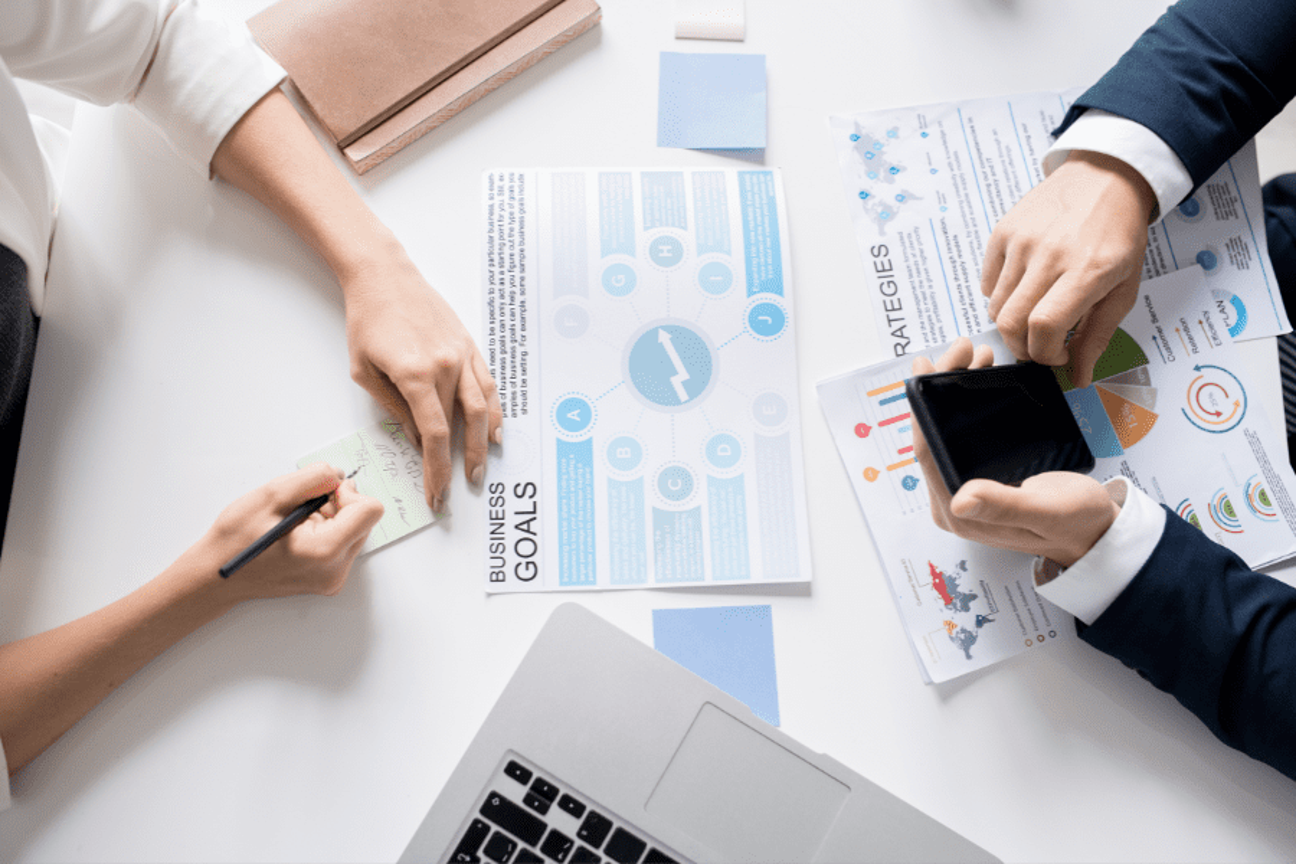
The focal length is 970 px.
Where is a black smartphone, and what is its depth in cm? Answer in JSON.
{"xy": [997, 424], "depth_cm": 61.4}
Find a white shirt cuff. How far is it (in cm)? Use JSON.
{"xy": [1128, 153], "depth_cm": 65.6}
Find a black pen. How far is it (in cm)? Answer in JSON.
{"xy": [280, 530], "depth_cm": 59.8}
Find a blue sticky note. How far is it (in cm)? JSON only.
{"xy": [725, 651], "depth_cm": 62.9}
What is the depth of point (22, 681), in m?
0.58
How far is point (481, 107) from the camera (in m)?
0.70
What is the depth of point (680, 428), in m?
0.66
